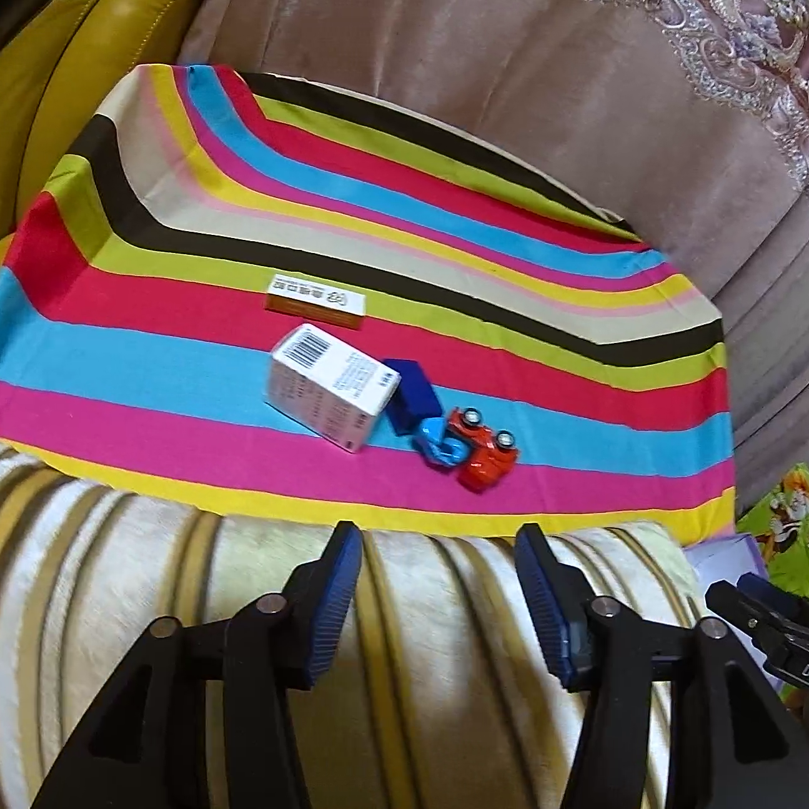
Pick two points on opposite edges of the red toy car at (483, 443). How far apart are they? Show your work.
Actual span ≈ 4.8 cm
Endpoints: (477, 409), (492, 485)
Span in pixels = √((492 − 477)² + (485 − 409)²) = 77 px
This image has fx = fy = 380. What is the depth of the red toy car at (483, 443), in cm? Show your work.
Depth = focal length × actual span ÷ span in pixels = 380 × 4.8 ÷ 77 = 23.7 cm
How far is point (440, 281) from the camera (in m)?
0.403
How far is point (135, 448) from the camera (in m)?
0.162
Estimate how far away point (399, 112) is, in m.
0.450
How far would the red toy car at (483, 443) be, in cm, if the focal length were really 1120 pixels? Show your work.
Depth = focal length × actual span ÷ span in pixels = 1120 × 4.8 ÷ 77 = 69.8 cm
